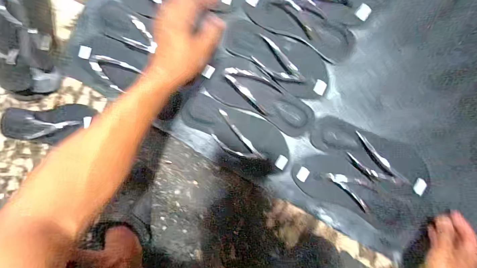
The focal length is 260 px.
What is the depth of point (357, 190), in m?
0.508
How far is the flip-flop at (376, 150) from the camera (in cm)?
50.9
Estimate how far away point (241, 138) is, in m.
0.511
